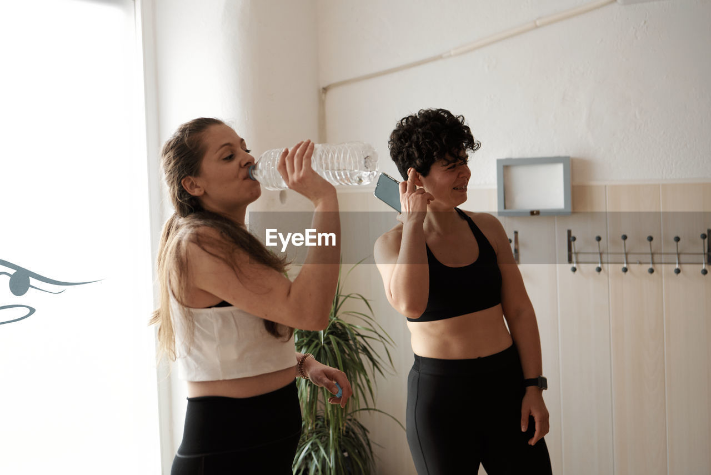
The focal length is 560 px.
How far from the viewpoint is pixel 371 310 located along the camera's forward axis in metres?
2.51

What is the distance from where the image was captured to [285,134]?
2580 millimetres

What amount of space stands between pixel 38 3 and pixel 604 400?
2.66m

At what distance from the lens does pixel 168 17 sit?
239 cm

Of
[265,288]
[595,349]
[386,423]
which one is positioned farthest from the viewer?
[386,423]

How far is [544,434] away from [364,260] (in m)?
1.41

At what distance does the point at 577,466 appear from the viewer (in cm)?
239

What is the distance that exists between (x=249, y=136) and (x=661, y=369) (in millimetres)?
1943

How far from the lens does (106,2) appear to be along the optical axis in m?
2.23

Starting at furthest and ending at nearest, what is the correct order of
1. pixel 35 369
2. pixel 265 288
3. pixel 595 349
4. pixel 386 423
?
pixel 386 423
pixel 595 349
pixel 35 369
pixel 265 288

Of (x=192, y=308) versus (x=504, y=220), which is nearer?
(x=192, y=308)

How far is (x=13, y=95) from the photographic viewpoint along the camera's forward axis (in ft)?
6.22

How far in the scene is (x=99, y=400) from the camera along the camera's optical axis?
2.16 meters

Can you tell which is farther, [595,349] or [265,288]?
[595,349]

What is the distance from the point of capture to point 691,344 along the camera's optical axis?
2.21 meters

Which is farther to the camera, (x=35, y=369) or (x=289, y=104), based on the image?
(x=289, y=104)

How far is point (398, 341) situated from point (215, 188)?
1721 millimetres

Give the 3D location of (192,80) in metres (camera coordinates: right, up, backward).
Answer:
(-0.69, 0.67, -2.38)

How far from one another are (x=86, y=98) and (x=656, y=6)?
2238mm

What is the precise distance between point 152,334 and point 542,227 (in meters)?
1.72

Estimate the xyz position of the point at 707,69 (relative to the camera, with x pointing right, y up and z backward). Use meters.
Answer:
(1.35, 0.65, -2.15)

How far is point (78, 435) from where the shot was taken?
2.08 m

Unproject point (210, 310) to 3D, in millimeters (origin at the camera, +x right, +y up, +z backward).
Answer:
(-282, -141, -1085)
